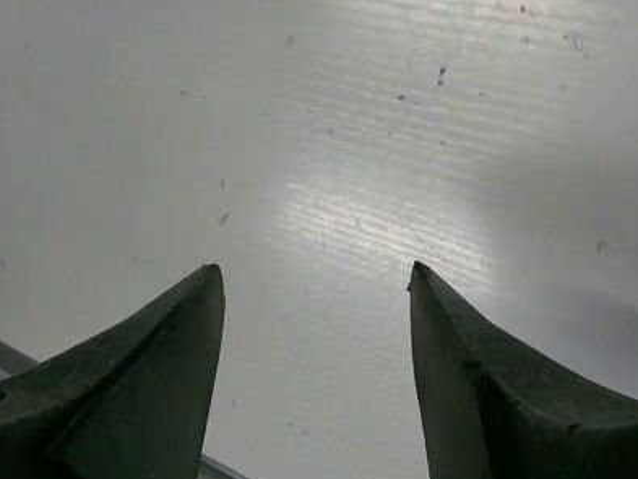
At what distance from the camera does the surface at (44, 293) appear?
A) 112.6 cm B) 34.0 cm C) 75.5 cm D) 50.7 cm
B

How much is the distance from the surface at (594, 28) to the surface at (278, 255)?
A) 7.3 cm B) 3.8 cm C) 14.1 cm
C

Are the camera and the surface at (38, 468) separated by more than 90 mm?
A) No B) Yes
A

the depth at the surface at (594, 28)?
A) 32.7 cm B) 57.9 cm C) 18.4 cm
C

